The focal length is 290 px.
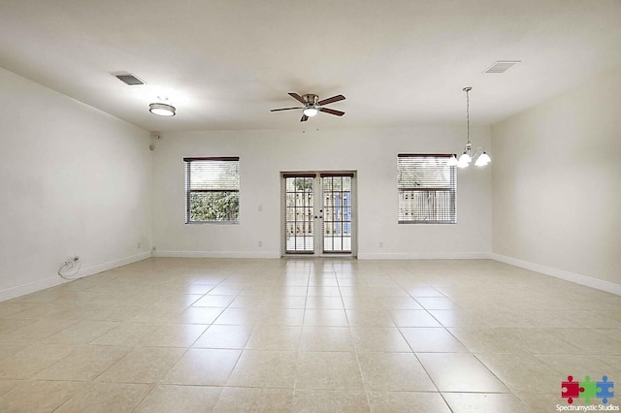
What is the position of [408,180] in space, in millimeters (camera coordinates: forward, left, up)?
(6535, -2217, 579)

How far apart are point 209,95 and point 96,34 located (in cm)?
172

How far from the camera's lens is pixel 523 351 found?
2.25 meters

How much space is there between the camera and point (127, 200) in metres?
5.96

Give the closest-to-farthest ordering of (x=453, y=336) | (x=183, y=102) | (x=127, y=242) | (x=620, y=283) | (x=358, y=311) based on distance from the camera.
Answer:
(x=453, y=336) → (x=358, y=311) → (x=620, y=283) → (x=183, y=102) → (x=127, y=242)

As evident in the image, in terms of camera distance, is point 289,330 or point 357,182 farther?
point 357,182

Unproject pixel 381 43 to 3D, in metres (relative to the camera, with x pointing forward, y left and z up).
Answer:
(3.08, -0.76, 1.74)

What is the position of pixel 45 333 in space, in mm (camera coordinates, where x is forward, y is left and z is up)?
(2631, 2405, -1148)

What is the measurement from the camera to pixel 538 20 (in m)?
2.71

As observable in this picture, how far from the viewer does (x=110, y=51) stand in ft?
10.6

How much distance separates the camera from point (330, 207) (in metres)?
6.80

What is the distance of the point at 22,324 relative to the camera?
2.84 m

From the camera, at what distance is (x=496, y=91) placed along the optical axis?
4395 millimetres

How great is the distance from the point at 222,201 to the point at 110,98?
288 centimetres

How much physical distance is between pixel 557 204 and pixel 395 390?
466 cm

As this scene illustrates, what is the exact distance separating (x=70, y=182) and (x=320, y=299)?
14.3 feet

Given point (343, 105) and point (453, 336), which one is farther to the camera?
point (343, 105)

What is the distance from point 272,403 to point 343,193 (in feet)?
17.8

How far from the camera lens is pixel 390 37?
117 inches

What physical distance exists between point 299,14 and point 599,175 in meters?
4.52

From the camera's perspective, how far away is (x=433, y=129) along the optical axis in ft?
21.1

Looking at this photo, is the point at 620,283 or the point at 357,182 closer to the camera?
the point at 620,283

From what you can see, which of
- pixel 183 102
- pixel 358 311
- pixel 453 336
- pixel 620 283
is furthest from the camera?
pixel 183 102
